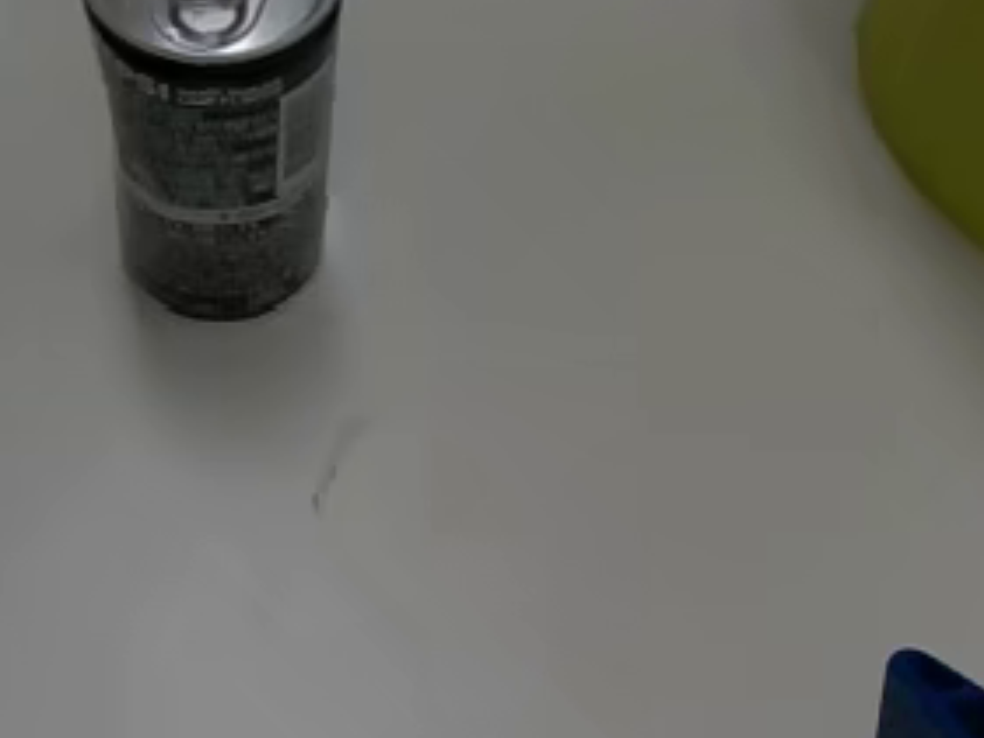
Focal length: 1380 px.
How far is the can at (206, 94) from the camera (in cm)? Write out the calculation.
Real span: about 4.7 cm
Edge pixels: (106, 94), (334, 94)
Span in pixels = 334 - 106 = 228 px
Distance = focal length * real span / span in pixels = 1380 * 4.7 / 228 = 28.4 cm
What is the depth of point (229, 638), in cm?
30.3
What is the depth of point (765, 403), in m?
0.35
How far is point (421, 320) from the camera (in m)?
0.35
